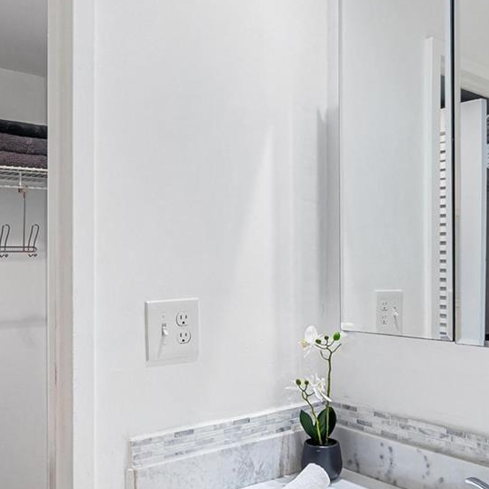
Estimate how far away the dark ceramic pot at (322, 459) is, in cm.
140.9
